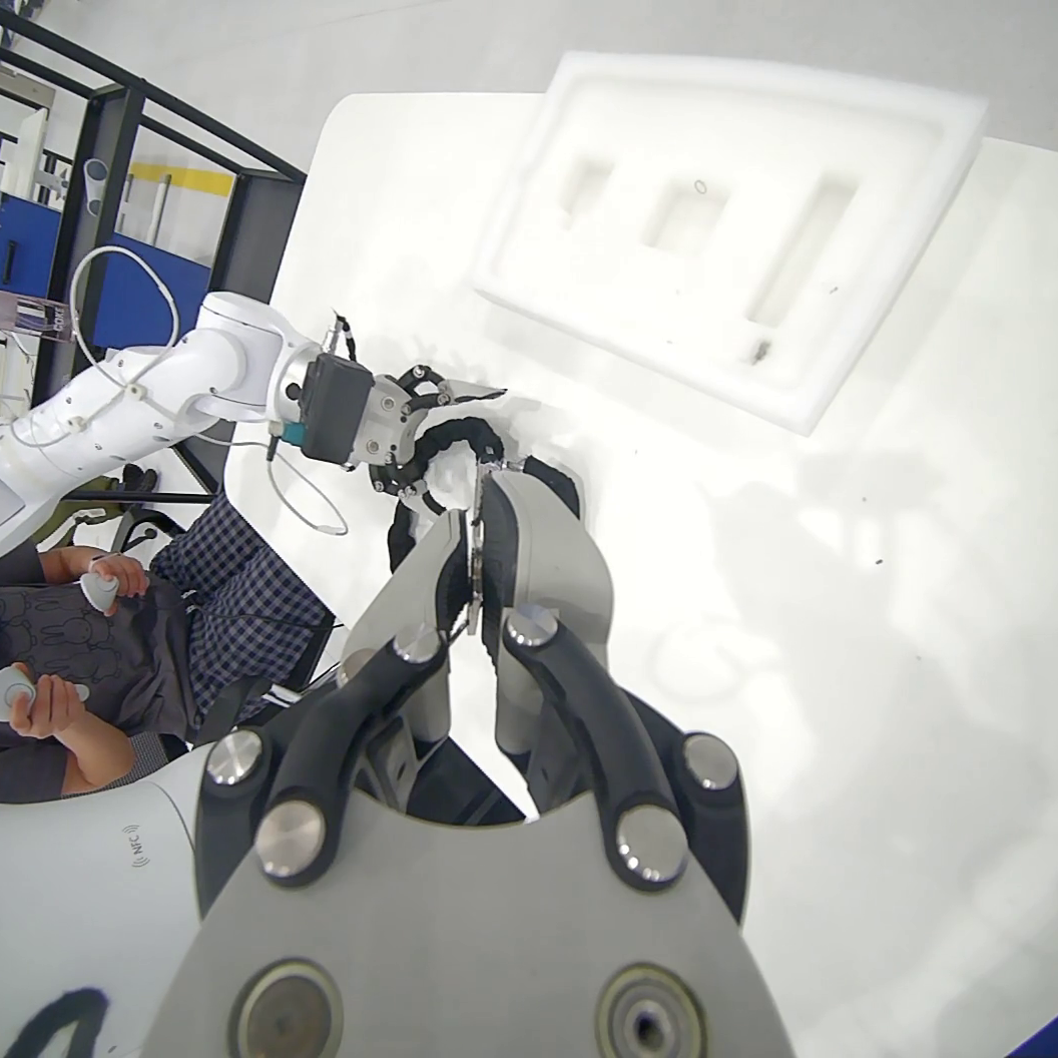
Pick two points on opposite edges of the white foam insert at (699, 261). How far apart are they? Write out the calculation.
True size ≈ 20.6 cm
Edges: (653, 368), (784, 66)
Size in the image = √((784 − 653)² + (368 − 66)²) = 329 px
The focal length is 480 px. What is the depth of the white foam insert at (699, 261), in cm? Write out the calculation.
Depth = focal length × true size ÷ size in the image = 480 × 20.6 ÷ 329 = 30.1 cm
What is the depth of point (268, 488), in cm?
69.4
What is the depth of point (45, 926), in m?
0.305
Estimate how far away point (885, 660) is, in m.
0.278
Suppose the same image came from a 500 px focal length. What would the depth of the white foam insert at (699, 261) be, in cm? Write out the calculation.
Depth = focal length × true size ÷ size in the image = 500 × 20.6 ÷ 329 = 31.3 cm
